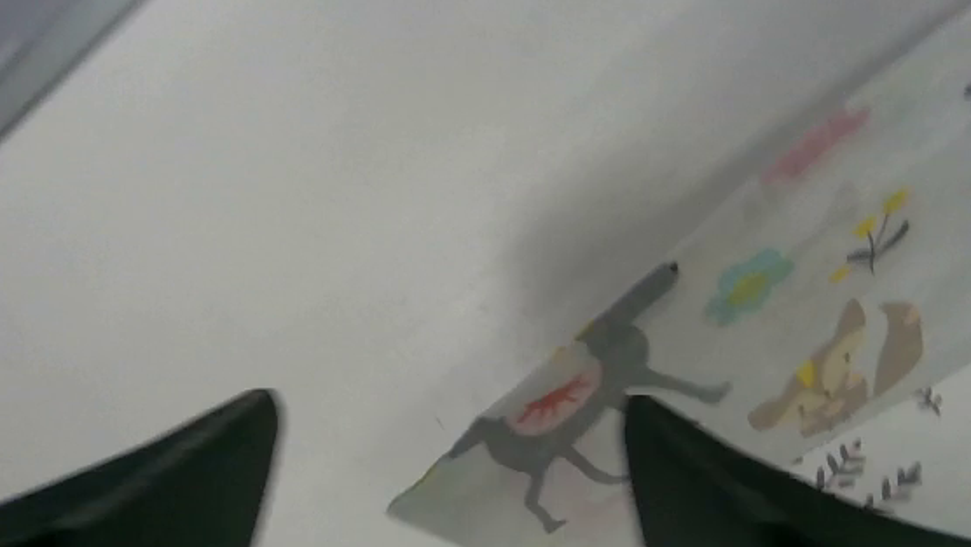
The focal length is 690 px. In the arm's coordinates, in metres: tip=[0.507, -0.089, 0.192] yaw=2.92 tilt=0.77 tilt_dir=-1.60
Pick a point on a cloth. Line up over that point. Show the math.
Cloth: pixel (837, 318)
Going straight down, the gripper lands at: (528, 320)
Gap right in the image ~ 0.130 m
Gap up in the image ~ 0.006 m
Image right, in the arm's axes = (cos(yaw), sin(yaw)) = (cos(2.92), sin(2.92)) = (-0.976, 0.220)
Image up, in the arm's axes = (-sin(yaw), cos(yaw)) = (-0.220, -0.976)
Move = gap right * image right + gap up * image up = 0.130 * (-0.976, 0.220) + 0.006 * (-0.220, -0.976) = (-0.128, 0.023) m
New position = tip + move = (0.507, -0.089) + (-0.128, 0.023) = (0.379, -0.066) m
Length of the move = sqrt((-0.128)**2 + 0.023**2) = 0.130 m
Lined up before moving (within 0.02 m)? 0.130 >= 0.02, so no
